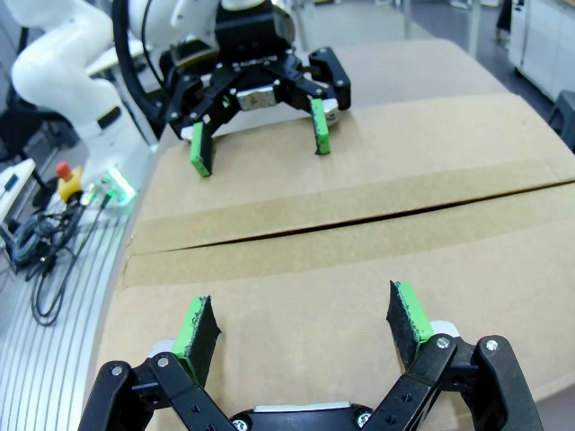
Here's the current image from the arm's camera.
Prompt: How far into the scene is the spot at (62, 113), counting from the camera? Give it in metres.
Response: 0.456 metres

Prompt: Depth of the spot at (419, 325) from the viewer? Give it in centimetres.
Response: 10.1 centimetres

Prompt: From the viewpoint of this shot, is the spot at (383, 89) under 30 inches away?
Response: yes

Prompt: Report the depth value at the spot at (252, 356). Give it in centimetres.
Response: 14.1 centimetres

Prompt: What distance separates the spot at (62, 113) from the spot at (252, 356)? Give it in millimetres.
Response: 554 millimetres

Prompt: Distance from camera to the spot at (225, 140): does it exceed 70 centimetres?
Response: no

